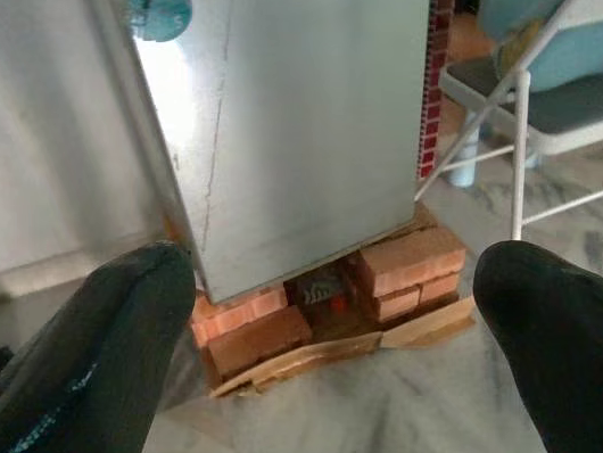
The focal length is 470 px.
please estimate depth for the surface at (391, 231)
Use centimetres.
94.2 cm
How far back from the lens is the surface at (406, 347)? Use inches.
38.3 in
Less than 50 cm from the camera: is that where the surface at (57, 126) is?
no
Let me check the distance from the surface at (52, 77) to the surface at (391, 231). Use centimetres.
76.6 cm
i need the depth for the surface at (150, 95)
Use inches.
23.0 in
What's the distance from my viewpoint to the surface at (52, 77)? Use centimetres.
95.2 cm
